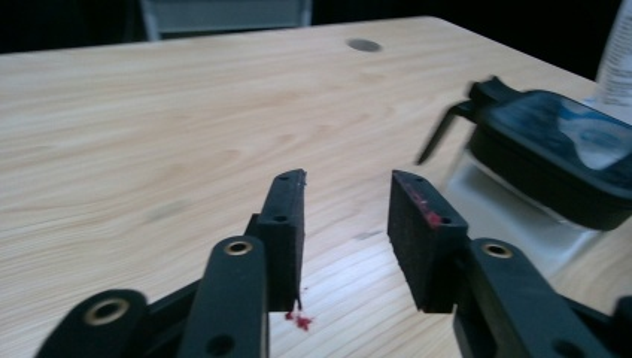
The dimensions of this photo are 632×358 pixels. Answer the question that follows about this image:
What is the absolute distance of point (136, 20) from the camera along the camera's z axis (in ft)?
4.732

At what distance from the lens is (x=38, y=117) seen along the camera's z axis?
0.254m

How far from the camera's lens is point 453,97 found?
36.6cm

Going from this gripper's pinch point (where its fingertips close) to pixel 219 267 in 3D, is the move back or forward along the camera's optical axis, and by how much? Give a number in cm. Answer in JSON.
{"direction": "back", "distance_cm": 5.1}

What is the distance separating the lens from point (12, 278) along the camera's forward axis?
6.24 inches

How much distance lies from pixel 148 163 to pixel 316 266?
14.2 centimetres

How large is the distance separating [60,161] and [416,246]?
24.6 centimetres

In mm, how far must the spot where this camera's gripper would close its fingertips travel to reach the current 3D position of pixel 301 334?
80

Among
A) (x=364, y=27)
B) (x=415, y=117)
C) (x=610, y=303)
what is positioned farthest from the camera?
(x=364, y=27)

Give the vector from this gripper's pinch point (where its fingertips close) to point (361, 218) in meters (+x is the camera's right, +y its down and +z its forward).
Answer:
(0.020, 0.018, 0.100)

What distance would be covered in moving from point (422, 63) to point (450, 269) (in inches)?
16.28

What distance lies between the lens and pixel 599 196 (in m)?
0.122

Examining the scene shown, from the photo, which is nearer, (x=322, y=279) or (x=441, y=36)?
(x=322, y=279)

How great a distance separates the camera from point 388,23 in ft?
1.811

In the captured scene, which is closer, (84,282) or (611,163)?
(611,163)

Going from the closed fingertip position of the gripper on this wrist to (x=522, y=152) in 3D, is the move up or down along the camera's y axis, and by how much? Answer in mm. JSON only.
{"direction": "up", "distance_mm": 19}

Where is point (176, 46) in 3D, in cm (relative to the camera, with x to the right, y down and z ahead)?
(-16.5, -15.7, 38.0)

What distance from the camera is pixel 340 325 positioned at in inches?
6.28

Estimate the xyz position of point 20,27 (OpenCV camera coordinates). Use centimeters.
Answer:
(-108.2, -55.4, 117.7)

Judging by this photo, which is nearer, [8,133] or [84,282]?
[84,282]

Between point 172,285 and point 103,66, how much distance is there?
0.274 m

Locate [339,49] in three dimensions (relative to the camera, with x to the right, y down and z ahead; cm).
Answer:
(3.0, -17.3, 43.3)

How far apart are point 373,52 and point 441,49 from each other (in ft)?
0.394

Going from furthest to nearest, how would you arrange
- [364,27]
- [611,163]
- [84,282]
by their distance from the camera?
[364,27]
[84,282]
[611,163]

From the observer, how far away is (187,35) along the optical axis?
1479 mm

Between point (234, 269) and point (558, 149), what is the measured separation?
14.5cm

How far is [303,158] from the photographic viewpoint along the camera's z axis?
25.4 cm
